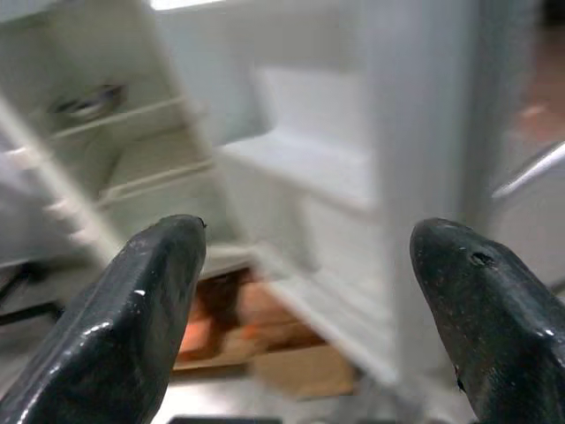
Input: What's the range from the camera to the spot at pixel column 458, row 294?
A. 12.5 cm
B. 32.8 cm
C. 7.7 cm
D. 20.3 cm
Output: C.
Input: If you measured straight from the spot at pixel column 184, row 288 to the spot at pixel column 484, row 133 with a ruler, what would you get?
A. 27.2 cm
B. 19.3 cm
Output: A.
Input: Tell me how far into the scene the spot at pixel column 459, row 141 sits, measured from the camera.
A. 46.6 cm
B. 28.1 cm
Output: B.
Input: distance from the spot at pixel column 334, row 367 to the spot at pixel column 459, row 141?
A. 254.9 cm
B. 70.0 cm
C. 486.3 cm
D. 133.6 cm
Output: B.
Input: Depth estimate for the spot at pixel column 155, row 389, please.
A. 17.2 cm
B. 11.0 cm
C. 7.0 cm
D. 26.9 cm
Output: C.
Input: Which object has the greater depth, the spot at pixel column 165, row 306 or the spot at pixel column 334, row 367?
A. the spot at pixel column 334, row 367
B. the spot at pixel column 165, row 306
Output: A.
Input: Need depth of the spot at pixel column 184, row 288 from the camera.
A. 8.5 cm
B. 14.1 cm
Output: A.
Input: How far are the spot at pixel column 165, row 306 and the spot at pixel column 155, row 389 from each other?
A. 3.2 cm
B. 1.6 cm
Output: B.
